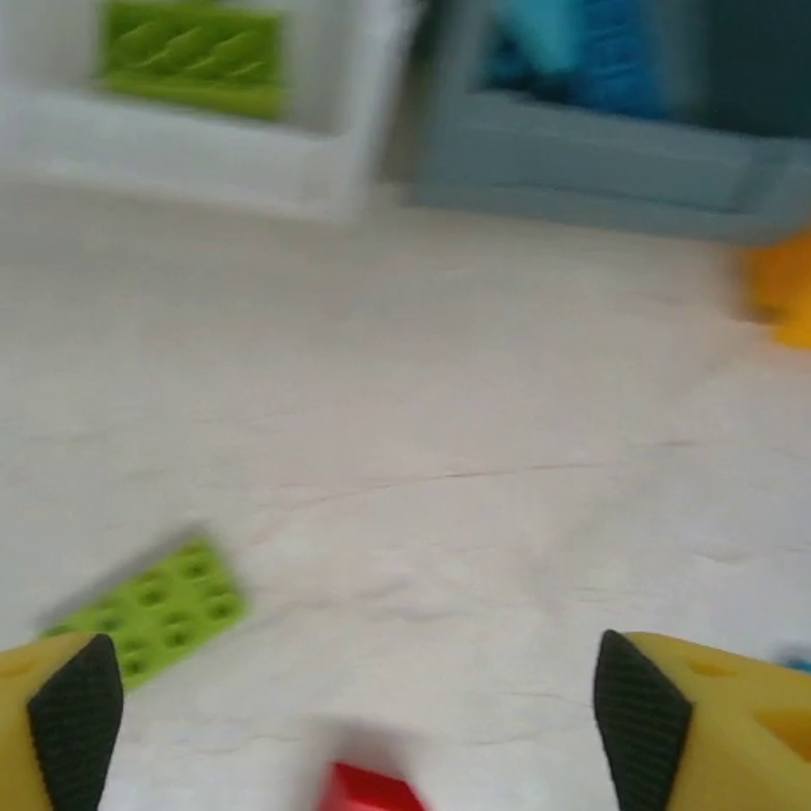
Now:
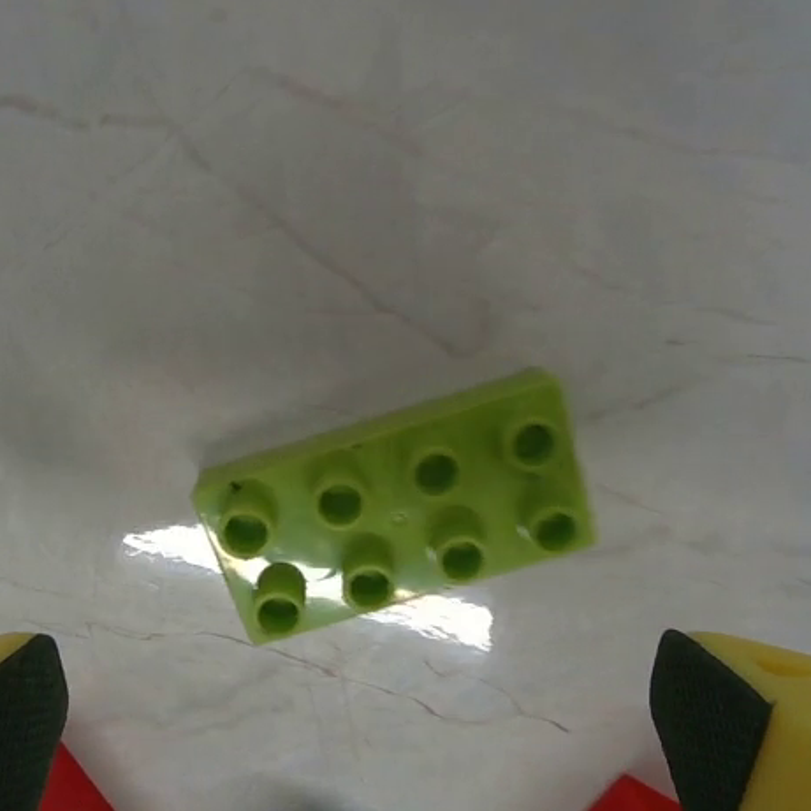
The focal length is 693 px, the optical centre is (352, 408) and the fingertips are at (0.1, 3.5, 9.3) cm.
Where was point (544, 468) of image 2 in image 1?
[200, 577]
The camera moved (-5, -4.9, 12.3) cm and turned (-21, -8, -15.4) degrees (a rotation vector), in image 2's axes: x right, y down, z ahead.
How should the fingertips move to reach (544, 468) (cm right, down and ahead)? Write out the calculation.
Match in image 1: (200, 577)
Lens distortion: small
With the camera's turn undone = (200, 577) rotated by (21, 8, 15.4) degrees = (296, 289)
Shift in x = 296 - 544 = -248 px
Pixels from centre = 296 - 352 = -56 px
Depth = (focal length · move right - pixels from centre · move ahead) / shift = (693 · (-5) - (-56) · 12.3) / (-248) = (-3465 - (-688.8)) / (-248) = -2776.2 / (-248) = 11.2 cm
Right of the camera = (x - centre x) · depth / focal length = (544 - 352) · 11.2 / 693 = 3.1 cm
Down from the camera = (y - centre y) · depth / focal length = (468 - 408) · 11.2 / 693 = 1.0 cm
From the fingertips = (right, down, depth) - fingertips = (3.1, 1.0, 11.2) - (0.1, 3.5, 9.3) = (3.0, -2.5, 1.9) cm
Between the fingers? no
